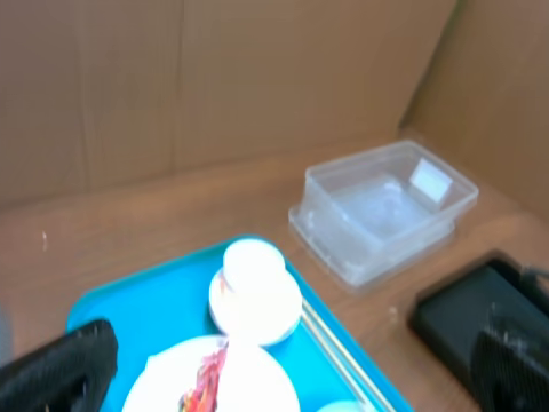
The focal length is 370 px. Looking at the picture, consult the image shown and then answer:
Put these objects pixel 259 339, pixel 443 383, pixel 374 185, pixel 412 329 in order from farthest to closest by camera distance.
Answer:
pixel 374 185 > pixel 412 329 > pixel 443 383 > pixel 259 339

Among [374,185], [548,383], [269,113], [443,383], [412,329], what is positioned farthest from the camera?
[374,185]

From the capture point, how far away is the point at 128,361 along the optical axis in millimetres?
441

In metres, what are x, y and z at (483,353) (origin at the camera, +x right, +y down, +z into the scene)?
(0.051, 0.036, 0.088)

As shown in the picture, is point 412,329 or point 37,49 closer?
point 37,49

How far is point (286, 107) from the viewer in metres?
0.758

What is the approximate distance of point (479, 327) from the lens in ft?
1.892

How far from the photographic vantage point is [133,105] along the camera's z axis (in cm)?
57.8

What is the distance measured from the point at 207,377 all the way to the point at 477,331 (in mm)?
427

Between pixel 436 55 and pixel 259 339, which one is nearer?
pixel 259 339

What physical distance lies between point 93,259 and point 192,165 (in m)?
0.262

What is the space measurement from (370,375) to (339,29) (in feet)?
1.970

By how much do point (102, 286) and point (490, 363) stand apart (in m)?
0.491

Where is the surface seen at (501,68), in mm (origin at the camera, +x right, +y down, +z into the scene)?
(541, -329, 851)

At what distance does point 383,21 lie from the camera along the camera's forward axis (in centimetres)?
74.9

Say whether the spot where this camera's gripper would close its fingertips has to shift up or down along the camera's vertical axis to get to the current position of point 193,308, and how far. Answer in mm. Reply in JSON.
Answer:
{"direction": "down", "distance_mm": 104}

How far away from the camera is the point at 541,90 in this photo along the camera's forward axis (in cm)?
79.7

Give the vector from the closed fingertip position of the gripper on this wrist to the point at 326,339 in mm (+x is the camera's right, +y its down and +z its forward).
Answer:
(68, 149, 412)

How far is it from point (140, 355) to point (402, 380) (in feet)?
1.110

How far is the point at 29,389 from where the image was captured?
0.222 feet

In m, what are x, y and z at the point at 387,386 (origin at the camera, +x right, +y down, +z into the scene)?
(0.144, 0.229, 0.463)

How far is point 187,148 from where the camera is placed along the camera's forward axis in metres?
0.690

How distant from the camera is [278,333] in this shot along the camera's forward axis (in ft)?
1.493

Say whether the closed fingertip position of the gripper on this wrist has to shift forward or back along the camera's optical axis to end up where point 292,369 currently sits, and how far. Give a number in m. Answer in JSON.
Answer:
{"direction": "forward", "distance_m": 0.374}

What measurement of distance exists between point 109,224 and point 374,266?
0.429m

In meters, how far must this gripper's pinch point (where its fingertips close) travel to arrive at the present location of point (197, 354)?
0.379

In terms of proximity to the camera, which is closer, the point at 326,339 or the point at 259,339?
the point at 259,339
